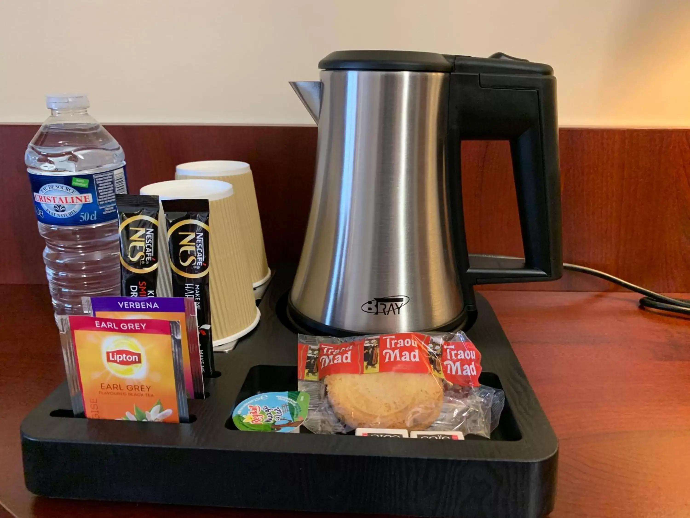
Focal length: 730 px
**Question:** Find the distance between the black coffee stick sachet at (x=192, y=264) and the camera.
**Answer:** 39.9 cm

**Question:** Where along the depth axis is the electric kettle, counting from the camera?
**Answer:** 43.0 cm

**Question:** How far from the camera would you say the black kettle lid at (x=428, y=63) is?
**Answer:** 41.0 cm

